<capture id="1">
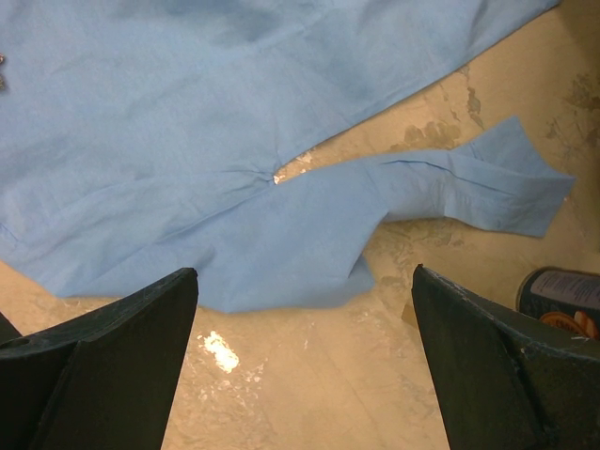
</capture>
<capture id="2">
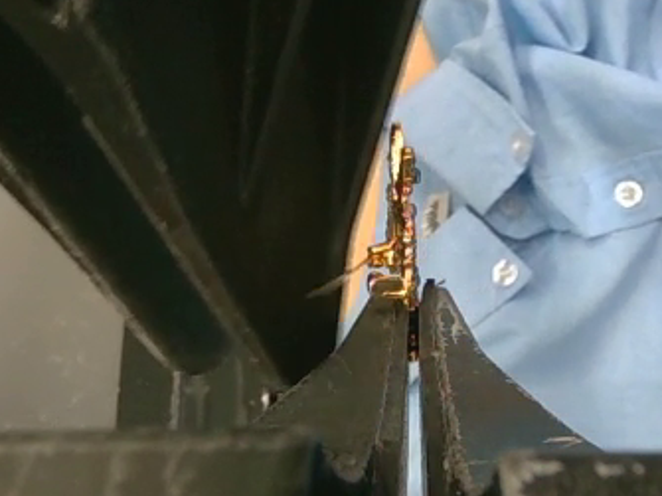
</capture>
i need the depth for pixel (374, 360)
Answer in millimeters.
Approx. 103 mm
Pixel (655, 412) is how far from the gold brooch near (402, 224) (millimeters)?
Approx. 223 mm
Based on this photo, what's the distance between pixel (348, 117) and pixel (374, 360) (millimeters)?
Approx. 55 mm
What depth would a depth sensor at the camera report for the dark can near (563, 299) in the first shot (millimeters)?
Approx. 315 mm
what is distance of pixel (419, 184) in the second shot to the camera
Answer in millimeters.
Approx. 409 mm
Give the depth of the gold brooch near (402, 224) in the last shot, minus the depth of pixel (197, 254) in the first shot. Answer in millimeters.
-177 mm
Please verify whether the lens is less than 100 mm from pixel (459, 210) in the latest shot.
No
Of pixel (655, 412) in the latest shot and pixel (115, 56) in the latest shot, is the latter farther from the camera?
No
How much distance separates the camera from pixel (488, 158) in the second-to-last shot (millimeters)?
Approx. 356 mm
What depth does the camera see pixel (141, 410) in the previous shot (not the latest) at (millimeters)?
Approx. 99 mm
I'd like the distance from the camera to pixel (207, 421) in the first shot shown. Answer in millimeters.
Approx. 322 mm
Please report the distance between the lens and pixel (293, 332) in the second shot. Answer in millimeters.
Approx. 138 mm
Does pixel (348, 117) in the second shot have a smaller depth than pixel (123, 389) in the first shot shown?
No
